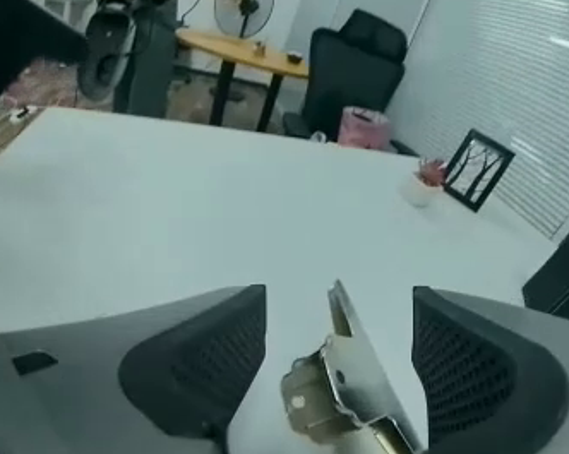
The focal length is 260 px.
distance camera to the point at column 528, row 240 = 16.5 inches
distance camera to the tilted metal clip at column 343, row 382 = 5.8 inches
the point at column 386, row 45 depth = 36.2 inches
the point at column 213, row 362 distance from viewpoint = 3.2 inches
